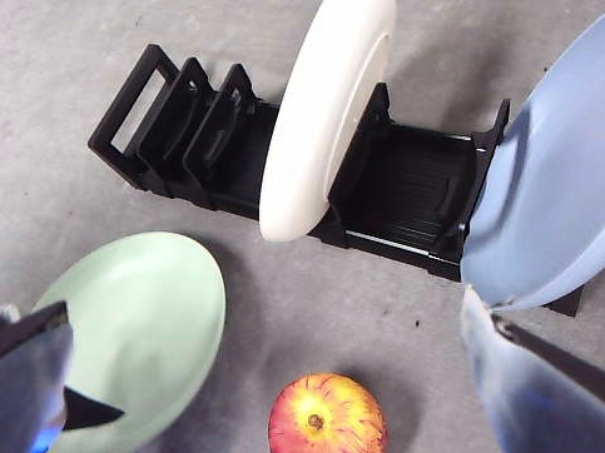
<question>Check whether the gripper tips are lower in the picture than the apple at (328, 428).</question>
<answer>Nope.</answer>
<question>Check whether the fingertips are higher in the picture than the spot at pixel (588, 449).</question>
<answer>Yep.</answer>
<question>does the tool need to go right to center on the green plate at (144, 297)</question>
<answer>Nope.</answer>
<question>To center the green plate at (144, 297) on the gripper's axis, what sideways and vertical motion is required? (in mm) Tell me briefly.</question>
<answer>Go 113mm to the left and 183mm down.</answer>
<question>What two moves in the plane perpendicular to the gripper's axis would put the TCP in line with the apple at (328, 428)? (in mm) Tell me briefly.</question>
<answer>The gripper should go 34mm to the right and 173mm down.</answer>
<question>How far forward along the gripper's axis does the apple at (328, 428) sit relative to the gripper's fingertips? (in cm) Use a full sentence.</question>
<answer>To be level with the apple at (328, 428), the gripper must still advance 15.2cm.</answer>
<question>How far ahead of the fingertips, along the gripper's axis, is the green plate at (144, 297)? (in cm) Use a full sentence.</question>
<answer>Depth-wise, along the approach, the green plate at (144, 297) lies in front of the fingers by 32.4cm.</answer>
